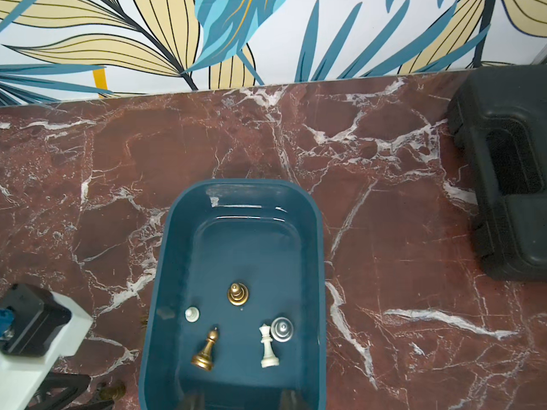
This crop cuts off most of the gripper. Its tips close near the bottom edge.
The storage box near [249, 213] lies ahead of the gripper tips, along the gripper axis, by 28.3 centimeters.
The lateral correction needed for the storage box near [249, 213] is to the right.
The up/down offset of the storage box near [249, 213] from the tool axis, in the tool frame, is 4.8 centimeters down.
